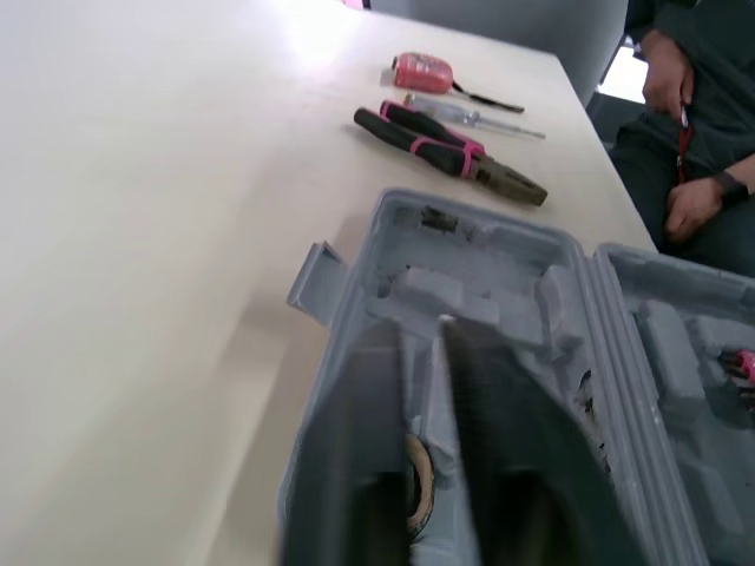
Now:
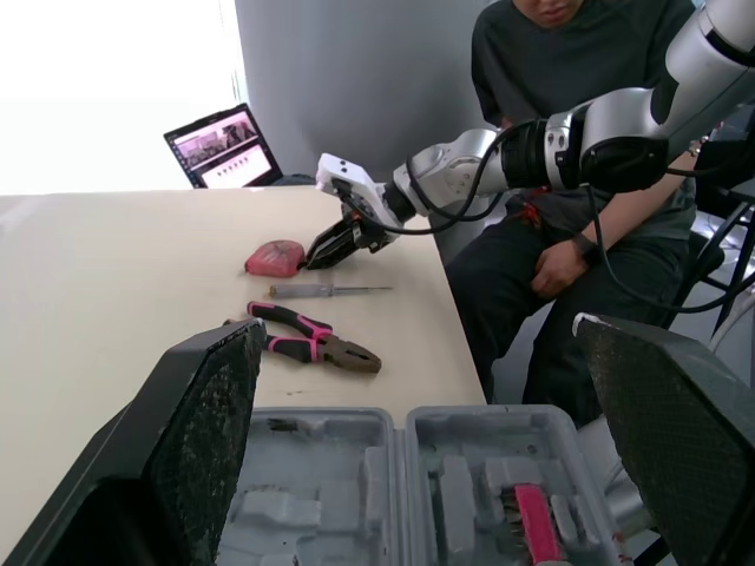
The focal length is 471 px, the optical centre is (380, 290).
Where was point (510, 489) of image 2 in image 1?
[733, 353]
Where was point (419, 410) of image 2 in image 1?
[611, 246]
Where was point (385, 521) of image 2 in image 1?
[588, 341]
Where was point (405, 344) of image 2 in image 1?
[565, 191]
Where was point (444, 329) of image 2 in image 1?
[609, 189]
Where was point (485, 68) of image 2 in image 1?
out of view
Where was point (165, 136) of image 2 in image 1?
out of view
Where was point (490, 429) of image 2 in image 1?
[692, 290]
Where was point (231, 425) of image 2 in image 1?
on the gripper
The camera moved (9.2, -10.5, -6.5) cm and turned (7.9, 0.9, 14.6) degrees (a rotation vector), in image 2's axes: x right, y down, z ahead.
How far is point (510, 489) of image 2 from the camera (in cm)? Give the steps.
Match in image 1: (733, 353)
Lens distortion: small
Without the rotation = (733, 353) rotated by (-7.9, -0.9, -14.6) degrees = (739, 327)
Parallax in x = 739 - 510 = 229 px
Pixels from centre = 739 - 380 = 359 px
Depth = (focal length * move right - pixels from centre * move ahead) / parallax = (471 * 9.2 - 359 * (-6.5)) / 229 = (4333.2 - (-2333.5)) / 229 = 6666.7 / 229 = 29.1 cm
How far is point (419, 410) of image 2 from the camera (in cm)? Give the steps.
Match in image 1: (611, 246)
Lens distortion: small
Without the rotation = (611, 246) rotated by (-7.9, -0.9, -14.6) degrees = (589, 256)
Parallax in x = 589 - 419 = 170 px
Pixels from centre = 589 - 380 = 209 px
Depth = (focal length * move right - pixels from centre * move ahead) / parallax = (471 * 9.2 - 209 * (-6.5)) / 170 = (4333.2 - (-1358.5)) / 170 = 5691.7 / 170 = 33.5 cm
